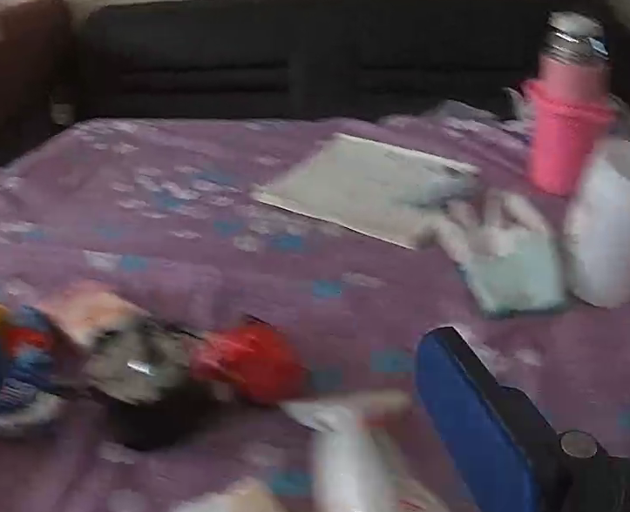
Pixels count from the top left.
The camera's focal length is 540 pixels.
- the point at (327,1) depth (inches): 58.3
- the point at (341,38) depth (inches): 57.5
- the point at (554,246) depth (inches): 15.2
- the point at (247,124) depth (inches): 30.2
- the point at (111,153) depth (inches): 27.8
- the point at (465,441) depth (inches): 3.7
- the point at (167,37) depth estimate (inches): 61.9
